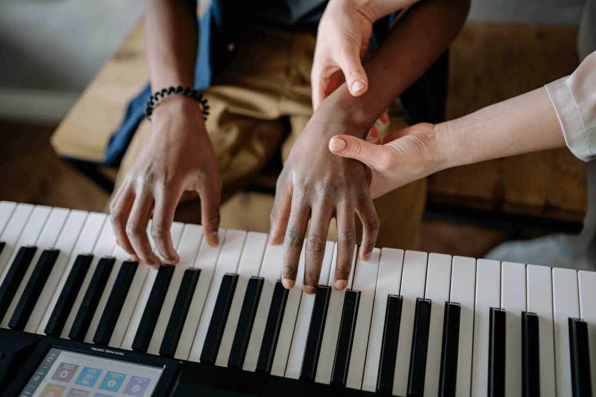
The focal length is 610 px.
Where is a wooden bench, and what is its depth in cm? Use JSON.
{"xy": [470, 89], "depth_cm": 85.1}
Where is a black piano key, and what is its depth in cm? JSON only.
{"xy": [315, 332], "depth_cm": 55.7}
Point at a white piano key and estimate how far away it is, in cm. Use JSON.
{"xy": [364, 316], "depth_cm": 56.3}
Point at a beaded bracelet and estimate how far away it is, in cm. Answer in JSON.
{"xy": [173, 92], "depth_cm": 72.9}
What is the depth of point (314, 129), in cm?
63.0
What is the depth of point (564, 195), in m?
0.768
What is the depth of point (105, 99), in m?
0.912
